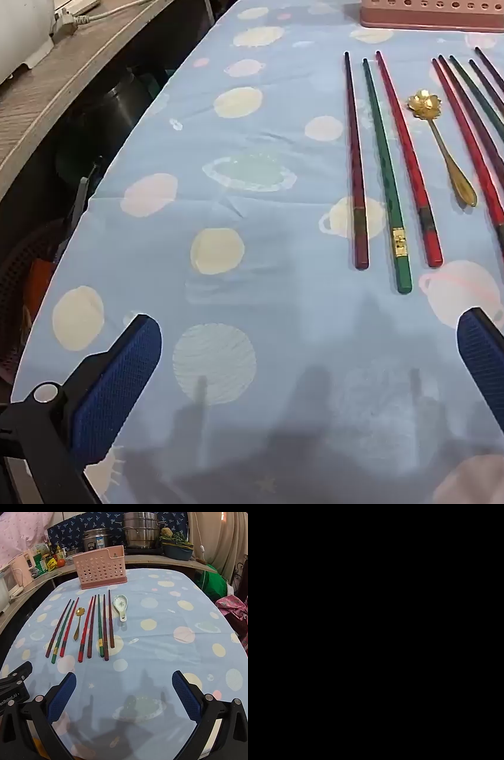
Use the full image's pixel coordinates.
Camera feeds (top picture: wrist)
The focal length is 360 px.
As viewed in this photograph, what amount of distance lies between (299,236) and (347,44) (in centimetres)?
24.5

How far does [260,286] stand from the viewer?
0.672 feet

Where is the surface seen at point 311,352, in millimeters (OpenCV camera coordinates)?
(29, 52, 179)

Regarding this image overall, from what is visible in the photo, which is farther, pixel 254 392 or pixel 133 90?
pixel 133 90

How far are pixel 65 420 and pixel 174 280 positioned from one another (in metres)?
0.15

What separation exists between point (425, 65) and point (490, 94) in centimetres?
7.1

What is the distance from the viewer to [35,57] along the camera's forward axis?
348 millimetres

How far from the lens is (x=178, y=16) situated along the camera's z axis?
57.6cm

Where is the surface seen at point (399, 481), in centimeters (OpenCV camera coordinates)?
(6.2, 10.9, 13.4)

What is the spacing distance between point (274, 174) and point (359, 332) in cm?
12.6

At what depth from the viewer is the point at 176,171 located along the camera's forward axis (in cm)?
27.4

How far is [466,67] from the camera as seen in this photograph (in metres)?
0.27

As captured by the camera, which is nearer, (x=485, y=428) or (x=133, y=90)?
(x=485, y=428)

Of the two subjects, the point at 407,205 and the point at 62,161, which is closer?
the point at 407,205

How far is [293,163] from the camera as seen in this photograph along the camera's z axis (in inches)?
9.82

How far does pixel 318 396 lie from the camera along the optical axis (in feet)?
0.54

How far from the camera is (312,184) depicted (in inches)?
9.26
